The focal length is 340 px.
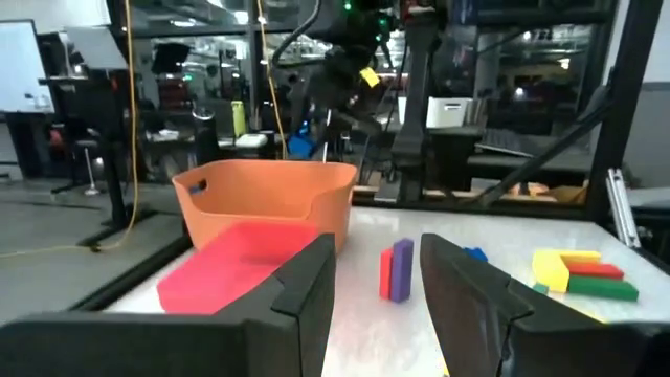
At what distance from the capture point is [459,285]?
76mm

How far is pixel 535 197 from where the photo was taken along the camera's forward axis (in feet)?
2.51

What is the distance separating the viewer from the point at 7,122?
11.984ft

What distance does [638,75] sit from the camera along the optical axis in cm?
58.7

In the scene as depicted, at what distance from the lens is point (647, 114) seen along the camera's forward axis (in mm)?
1142

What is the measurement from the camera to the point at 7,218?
291.1 centimetres

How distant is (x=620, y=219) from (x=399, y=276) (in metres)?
0.48

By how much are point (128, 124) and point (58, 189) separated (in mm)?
2182

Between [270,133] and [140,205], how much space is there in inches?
71.66

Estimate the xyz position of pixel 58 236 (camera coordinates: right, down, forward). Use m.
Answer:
(-2.146, 0.337, 2.570)

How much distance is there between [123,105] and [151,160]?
155.8cm

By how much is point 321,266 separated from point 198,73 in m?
4.17

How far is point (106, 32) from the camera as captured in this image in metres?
2.98

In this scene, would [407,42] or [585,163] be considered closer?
[407,42]

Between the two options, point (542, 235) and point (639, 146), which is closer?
point (542, 235)

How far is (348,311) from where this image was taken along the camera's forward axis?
0.40 m

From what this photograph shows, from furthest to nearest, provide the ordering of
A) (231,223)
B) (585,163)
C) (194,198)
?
1. (585,163)
2. (194,198)
3. (231,223)

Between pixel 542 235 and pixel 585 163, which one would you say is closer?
pixel 542 235

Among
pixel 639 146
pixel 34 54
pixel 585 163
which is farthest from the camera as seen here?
pixel 34 54

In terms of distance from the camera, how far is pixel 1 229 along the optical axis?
2666 millimetres

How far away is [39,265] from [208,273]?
2.49 meters

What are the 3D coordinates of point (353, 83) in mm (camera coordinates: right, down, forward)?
(20, -147, 457)

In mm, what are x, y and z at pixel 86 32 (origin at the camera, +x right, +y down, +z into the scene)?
(-2330, -1473, 3104)
